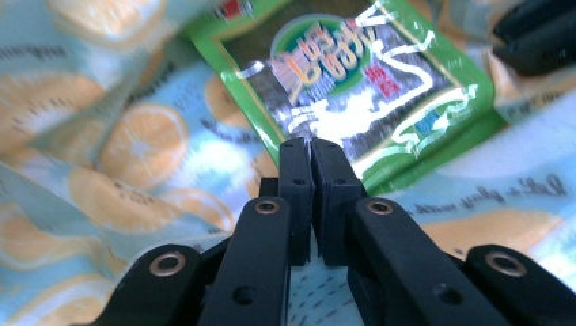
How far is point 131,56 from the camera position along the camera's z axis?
0.145 metres

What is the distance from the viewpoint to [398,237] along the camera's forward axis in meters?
0.063

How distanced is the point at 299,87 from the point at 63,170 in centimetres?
11.9

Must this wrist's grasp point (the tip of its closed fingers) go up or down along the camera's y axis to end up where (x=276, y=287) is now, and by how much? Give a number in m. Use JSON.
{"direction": "down", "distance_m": 0.020}

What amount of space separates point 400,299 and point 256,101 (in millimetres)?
106

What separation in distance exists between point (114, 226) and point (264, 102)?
0.087 m

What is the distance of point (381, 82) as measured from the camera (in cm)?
13.9

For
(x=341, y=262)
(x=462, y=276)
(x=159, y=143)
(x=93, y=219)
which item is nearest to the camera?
(x=462, y=276)

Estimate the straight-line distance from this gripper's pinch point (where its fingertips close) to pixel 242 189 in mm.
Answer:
44

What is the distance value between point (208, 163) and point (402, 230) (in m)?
0.105

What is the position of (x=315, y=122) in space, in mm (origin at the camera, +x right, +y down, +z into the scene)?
(13, -18, 134)

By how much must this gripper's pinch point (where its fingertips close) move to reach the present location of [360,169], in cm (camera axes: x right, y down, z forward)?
(2.1, 0.1, 1.4)

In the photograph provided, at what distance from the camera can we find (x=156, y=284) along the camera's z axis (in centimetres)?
5.6

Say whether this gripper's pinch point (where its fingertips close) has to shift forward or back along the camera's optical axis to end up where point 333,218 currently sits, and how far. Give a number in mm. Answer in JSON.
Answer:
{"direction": "back", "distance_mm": 31}

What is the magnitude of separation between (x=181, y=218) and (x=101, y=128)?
0.211 feet

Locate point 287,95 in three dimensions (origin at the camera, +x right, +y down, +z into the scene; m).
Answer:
(0.000, -0.032, 0.139)

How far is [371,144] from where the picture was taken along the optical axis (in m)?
0.129

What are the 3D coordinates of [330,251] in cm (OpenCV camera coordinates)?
(1.2, 2.5, 8.2)

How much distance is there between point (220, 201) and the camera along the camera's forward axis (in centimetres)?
13.9

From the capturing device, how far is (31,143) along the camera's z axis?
0.143 m

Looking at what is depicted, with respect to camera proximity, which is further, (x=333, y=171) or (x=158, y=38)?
(x=158, y=38)

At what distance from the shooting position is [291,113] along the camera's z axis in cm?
13.5

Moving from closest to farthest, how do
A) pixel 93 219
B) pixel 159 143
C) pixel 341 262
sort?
pixel 341 262 < pixel 93 219 < pixel 159 143

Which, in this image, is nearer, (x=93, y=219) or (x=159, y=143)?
(x=93, y=219)

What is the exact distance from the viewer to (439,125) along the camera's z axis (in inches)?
5.09

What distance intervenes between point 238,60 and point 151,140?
0.200ft

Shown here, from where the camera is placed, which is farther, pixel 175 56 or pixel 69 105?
pixel 175 56
